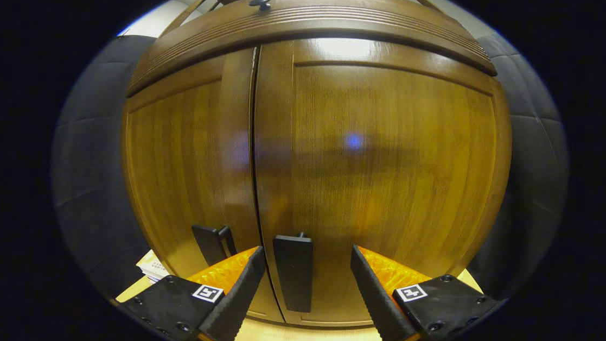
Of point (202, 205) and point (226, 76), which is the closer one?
point (226, 76)

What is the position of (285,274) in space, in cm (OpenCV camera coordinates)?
(-1.8, 11.5, 14.2)

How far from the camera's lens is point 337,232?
14.1 centimetres

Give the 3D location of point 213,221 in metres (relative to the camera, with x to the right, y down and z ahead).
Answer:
(-0.097, 0.061, 0.162)

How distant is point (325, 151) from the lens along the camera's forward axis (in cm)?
12.7

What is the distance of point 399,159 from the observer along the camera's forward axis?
0.391 ft

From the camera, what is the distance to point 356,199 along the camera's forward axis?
132mm

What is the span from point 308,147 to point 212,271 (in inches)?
4.88

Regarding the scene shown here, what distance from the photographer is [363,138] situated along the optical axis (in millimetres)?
120

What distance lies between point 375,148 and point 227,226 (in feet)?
0.530

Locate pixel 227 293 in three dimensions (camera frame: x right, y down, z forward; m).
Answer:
(-0.042, 0.074, 0.064)

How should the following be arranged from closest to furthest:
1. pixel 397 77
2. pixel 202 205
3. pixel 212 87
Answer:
pixel 397 77, pixel 212 87, pixel 202 205

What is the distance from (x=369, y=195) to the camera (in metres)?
0.130

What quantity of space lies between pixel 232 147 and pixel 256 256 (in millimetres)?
105

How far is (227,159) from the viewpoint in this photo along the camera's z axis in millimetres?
142

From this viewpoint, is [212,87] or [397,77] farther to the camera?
[212,87]

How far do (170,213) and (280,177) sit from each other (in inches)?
6.77

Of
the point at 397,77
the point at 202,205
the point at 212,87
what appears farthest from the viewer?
the point at 202,205

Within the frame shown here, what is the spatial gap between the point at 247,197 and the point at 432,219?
0.174 m

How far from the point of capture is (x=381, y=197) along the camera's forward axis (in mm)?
128

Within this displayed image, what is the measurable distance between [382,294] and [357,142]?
0.372ft

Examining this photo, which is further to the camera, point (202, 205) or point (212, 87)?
point (202, 205)

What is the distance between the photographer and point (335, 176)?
0.427 feet
